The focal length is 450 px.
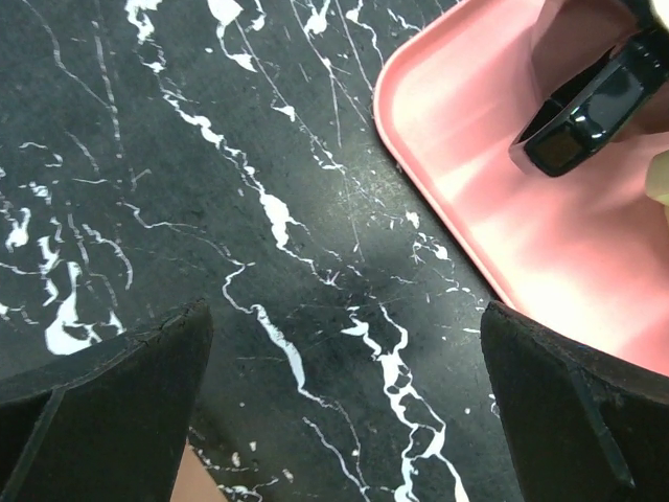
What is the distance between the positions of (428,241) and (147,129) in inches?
6.04

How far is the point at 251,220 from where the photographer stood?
0.760ft

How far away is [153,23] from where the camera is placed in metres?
0.233

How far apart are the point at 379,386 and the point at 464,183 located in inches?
4.35

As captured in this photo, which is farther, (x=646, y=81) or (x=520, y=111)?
(x=520, y=111)

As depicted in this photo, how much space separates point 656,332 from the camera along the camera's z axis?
8.55 inches

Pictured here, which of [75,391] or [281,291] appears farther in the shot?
[281,291]

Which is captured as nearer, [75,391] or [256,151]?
[75,391]

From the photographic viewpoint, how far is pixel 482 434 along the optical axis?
8.88 inches

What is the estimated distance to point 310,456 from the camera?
0.232 meters

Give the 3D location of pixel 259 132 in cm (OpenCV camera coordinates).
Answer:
(-3.7, -6.0, 23.0)

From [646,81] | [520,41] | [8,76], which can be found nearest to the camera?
[646,81]

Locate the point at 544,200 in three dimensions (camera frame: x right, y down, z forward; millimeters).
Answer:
(104, -25, 219)

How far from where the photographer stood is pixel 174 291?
0.235 meters

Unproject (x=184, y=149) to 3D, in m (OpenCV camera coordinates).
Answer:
(-0.076, -0.052, 0.233)

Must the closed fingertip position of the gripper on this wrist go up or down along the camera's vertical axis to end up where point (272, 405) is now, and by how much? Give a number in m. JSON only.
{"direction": "down", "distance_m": 0.060}

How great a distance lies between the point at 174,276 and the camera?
23.5 cm

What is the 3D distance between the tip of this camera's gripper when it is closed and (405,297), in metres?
0.084

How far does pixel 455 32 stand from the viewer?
0.720 ft

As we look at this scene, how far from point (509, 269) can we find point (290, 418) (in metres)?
0.135

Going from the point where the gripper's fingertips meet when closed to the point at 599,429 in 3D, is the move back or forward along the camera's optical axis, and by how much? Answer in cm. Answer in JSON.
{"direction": "back", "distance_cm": 7.1}

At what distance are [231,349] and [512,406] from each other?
153mm

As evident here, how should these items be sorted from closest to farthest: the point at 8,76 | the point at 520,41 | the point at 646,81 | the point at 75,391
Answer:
1. the point at 75,391
2. the point at 646,81
3. the point at 520,41
4. the point at 8,76

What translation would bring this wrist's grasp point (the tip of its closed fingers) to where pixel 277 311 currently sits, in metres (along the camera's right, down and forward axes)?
(-0.032, 0.011, 0.083)

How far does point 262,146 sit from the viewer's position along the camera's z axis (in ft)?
0.755

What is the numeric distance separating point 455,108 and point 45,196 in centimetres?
21.4

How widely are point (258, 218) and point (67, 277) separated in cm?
10.6
